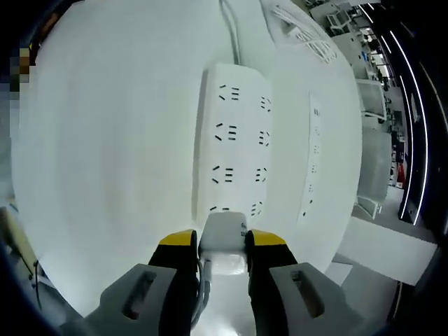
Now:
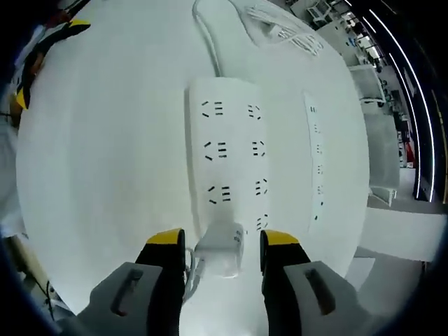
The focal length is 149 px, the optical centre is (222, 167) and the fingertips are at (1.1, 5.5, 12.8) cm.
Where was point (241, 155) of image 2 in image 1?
[248, 141]
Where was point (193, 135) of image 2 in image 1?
[206, 113]
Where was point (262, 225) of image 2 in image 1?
[256, 211]
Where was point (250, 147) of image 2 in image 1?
[257, 135]
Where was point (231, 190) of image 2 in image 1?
[234, 173]
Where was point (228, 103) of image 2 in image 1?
[244, 91]
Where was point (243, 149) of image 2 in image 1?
[250, 136]
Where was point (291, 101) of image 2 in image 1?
[298, 100]
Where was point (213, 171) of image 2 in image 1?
[220, 152]
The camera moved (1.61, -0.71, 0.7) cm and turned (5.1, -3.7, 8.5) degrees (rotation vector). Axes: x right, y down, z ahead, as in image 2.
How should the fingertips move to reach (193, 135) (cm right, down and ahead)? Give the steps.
Match in image 1: (206, 113)
Lens distortion: small
With the camera's turn undone = (206, 113) rotated by (-5.1, 3.7, -8.5) degrees = (209, 130)
Shift in x = 209 − 193 = 16 px
Pixels from centre = 209 − 222 = -13 px
Depth = (focal length × move right − pixels from centre × move ahead) / shift = (149 × 1.61 − (-13) × 0.7) / 16 = (239.89 − (-9.1)) / 16 = 248.99 / 16 = 15.6 cm
Right of the camera ≈ -3.1 cm
Down from the camera ≈ -3.5 cm
From the fingertips = (right, down, depth) − fingertips = (-3.1, -3.5, 15.6) − (1.1, 5.5, 12.8) = (-4.2, -9.0, 2.8) cm
Is that point where the fingertips would close? no
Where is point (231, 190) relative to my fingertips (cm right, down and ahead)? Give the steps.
Match in image 1: (234, 173)
Lens distortion: small
With the camera's turn undone = (234, 173) rotated by (-5.1, 3.7, -8.5) degrees = (246, 184)
Shift in x = 246 − 231 = 15 px
Pixels from centre = 246 − 222 = 24 px
Depth = (focal length × move right − pixels from centre × move ahead) / shift = (149 × 1.61 − 24 × 0.7) / 15 = (239.89 − 16.8) / 15 = 223.09 / 15 = 14.9 cm
Right of the camera = (x − centre x) × depth / focal length = (231 − 222) × 14.9 / 149 = 0.9 cm
Down from the camera = (y − centre y) × depth / focal length = (190 − 167) × 14.9 / 149 = 2.3 cm
From the fingertips = (right, down, depth) − fingertips = (0.9, 2.3, 14.9) − (1.1, 5.5, 12.8) = (-0.2, -3.2, 2.1) cm
Is that point where the fingertips would close? no
